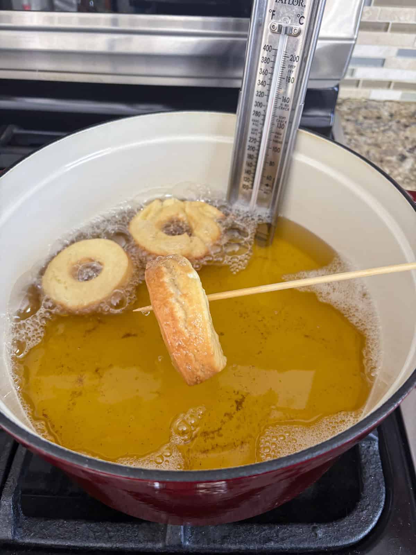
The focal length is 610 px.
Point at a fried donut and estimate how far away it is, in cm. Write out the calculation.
Location: (184, 318)
Opposite edges: (162, 256), (205, 380)
Span in pixels = √((205 − 162)² + (380 − 256)²) = 131 px
Real span ≈ 7.2 cm
Depth = focal length × real span ÷ span in pixels = 610 × 7.2 ÷ 131 = 33.5 cm
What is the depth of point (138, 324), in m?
0.413
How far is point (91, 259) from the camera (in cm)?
43.3
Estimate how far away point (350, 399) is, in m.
0.377
